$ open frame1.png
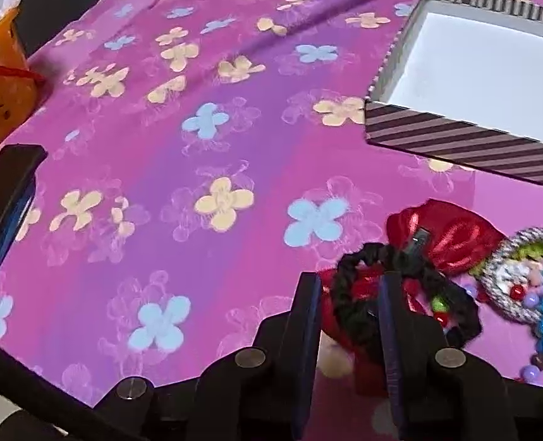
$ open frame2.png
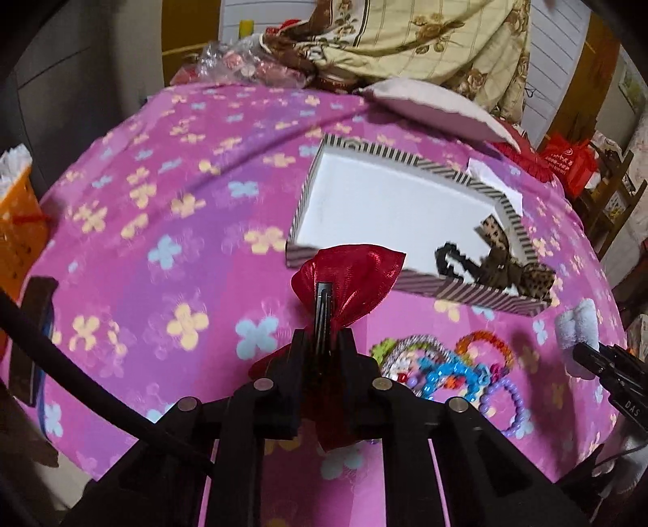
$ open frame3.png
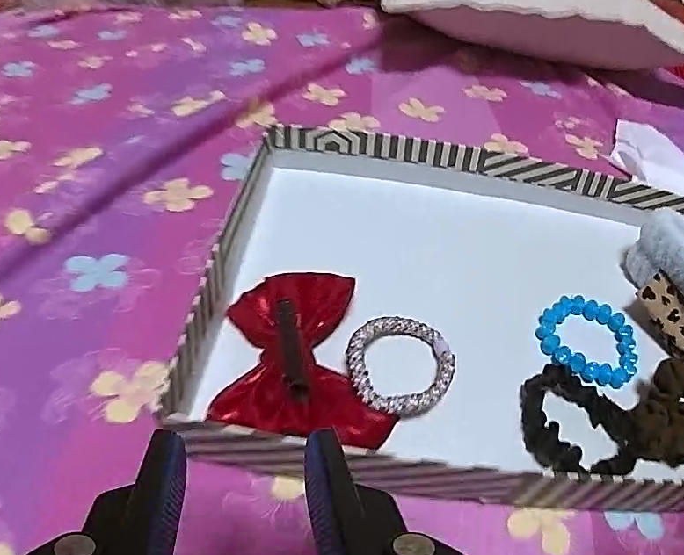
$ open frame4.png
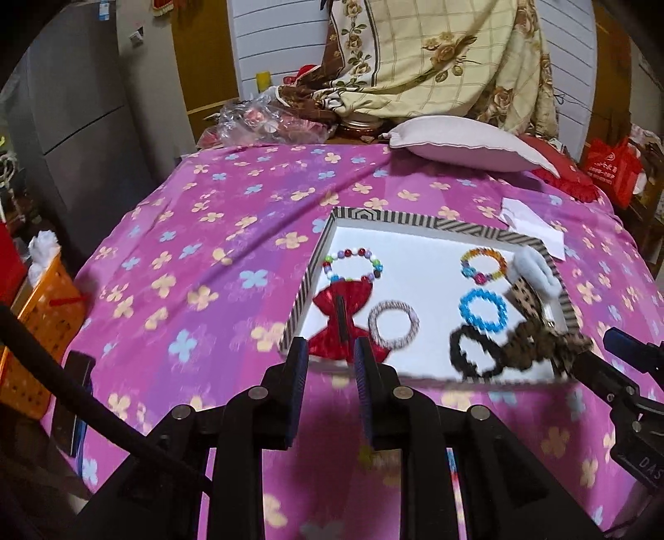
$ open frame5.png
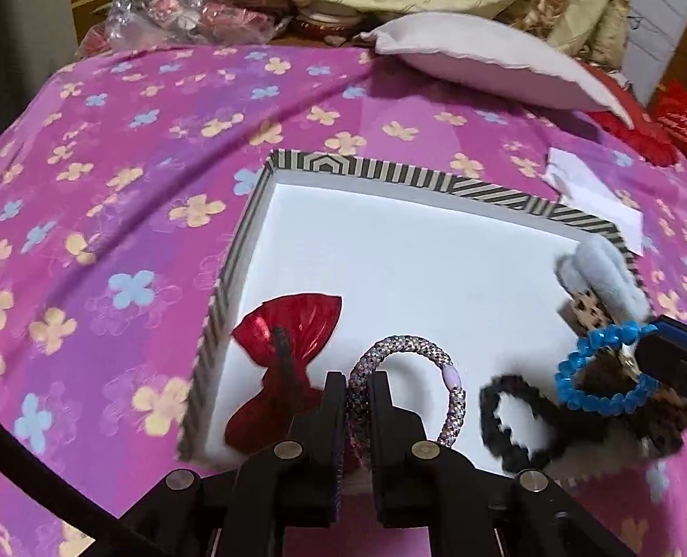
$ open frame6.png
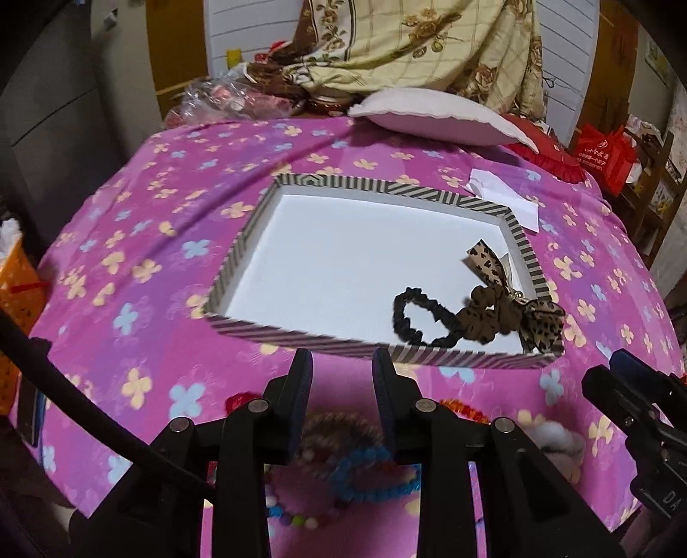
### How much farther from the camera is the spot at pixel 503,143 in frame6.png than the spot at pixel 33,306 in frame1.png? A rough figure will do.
215 millimeters

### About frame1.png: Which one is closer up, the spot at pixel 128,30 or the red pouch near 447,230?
The red pouch near 447,230

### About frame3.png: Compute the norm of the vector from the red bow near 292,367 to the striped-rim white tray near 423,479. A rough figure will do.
76 millimeters

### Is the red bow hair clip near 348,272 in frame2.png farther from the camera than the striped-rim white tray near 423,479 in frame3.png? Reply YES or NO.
NO

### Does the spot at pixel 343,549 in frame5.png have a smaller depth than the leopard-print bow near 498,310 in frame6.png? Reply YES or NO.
YES

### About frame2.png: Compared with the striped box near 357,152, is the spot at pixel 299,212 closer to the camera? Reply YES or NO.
YES

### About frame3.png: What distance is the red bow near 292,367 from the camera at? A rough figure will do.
237 millimeters

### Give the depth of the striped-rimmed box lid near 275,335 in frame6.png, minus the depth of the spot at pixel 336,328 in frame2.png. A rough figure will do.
80 millimeters

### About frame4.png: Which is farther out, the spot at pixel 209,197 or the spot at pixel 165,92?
The spot at pixel 165,92

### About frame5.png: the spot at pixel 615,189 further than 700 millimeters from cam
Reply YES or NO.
NO

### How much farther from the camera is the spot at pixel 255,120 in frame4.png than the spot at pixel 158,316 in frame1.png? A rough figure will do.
544 millimeters

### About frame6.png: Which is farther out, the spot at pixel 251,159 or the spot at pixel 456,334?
The spot at pixel 251,159

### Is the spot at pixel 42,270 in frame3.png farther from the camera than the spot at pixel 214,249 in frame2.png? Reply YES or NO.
YES

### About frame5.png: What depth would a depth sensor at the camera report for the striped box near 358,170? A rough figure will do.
269 millimeters

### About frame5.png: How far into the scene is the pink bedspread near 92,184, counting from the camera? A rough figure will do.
276 millimeters

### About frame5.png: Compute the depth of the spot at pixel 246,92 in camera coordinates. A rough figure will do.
390 millimeters

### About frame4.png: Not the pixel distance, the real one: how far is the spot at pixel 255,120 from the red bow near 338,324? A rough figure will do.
849 millimeters

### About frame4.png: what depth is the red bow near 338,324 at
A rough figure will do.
246 millimeters

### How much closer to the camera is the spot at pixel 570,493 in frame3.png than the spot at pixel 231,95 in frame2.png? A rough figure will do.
298 millimeters

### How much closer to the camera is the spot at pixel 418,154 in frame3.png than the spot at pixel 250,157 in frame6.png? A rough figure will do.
89 millimeters

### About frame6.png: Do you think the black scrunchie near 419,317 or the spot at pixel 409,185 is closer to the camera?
The black scrunchie near 419,317

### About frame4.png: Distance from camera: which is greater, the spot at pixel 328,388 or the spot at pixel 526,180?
The spot at pixel 526,180

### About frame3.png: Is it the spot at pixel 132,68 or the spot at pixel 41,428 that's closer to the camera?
The spot at pixel 41,428

